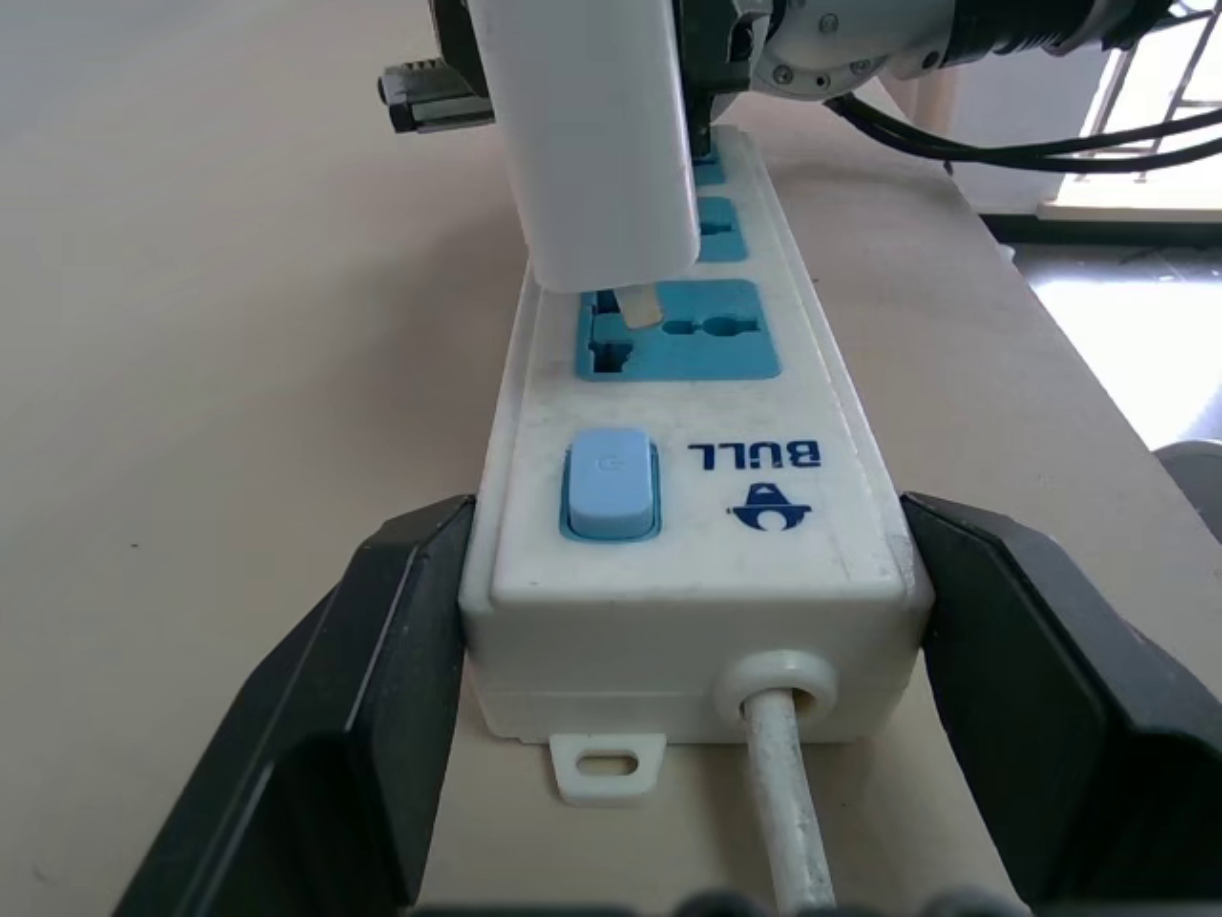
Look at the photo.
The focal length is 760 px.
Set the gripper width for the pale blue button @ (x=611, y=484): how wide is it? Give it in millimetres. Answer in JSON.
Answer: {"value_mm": 12}
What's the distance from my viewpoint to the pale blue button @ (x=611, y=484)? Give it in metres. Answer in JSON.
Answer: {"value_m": 0.10}
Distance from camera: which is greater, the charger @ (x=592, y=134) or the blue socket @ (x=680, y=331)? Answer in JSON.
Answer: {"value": "blue socket"}
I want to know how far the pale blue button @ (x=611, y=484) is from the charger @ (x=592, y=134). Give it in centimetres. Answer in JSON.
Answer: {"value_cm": 4}
